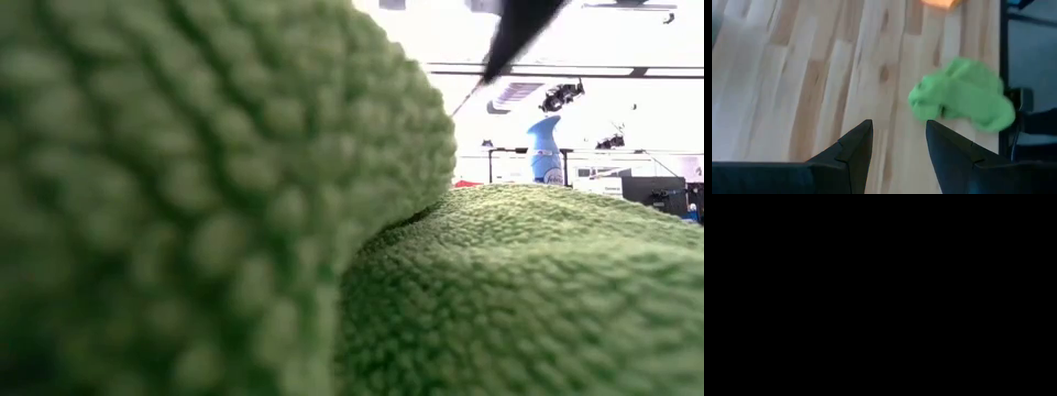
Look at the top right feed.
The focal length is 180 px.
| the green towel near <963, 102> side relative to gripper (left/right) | Right |
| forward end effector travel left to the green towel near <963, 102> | 0.200 m |
